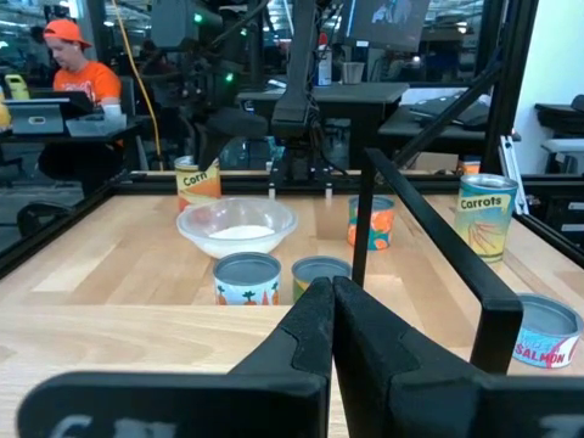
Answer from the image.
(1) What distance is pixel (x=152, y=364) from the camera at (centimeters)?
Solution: 26.9
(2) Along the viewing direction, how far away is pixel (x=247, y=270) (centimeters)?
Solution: 37.8
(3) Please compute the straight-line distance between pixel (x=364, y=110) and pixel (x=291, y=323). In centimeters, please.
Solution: 104.9
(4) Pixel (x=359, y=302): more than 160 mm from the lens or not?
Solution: no
